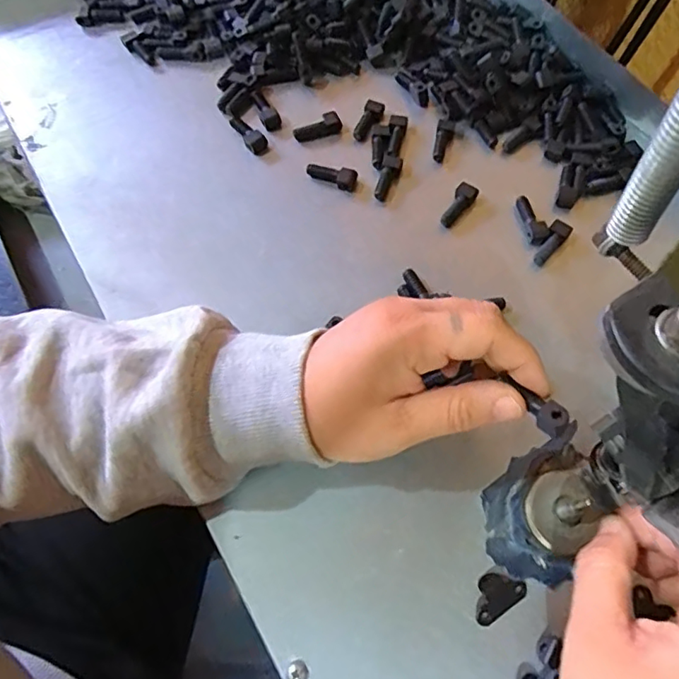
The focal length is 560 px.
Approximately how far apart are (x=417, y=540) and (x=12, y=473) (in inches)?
7.65

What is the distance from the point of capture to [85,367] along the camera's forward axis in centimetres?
27.8

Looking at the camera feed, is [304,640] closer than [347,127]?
Yes

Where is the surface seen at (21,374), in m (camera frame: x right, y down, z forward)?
(-0.146, 0.015, 0.276)

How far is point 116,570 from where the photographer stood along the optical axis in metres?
0.481

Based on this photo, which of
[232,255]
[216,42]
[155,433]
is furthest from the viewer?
[216,42]

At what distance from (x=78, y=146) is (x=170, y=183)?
0.085 m

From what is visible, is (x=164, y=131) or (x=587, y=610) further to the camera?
(x=164, y=131)

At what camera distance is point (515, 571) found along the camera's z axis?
280 mm

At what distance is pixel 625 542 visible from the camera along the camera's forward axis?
0.229 metres

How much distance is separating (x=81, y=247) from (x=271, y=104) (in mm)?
169

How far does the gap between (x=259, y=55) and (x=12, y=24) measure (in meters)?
0.229

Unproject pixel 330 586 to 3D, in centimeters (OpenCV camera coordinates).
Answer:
(-0.4, 12.4, 29.0)

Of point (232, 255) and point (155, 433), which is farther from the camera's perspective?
point (232, 255)

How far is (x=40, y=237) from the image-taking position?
4.555 feet

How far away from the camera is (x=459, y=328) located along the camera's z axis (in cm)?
22.8

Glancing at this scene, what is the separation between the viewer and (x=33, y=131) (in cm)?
42.6

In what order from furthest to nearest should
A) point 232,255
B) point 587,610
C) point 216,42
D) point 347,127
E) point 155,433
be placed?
point 216,42 > point 347,127 > point 232,255 > point 155,433 > point 587,610

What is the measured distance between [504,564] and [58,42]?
0.509m

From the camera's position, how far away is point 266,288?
365 millimetres

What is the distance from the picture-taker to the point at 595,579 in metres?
0.219

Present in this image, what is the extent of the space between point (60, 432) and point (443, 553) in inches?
7.59

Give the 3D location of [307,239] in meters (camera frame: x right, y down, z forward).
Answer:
(-0.020, -0.067, 0.376)
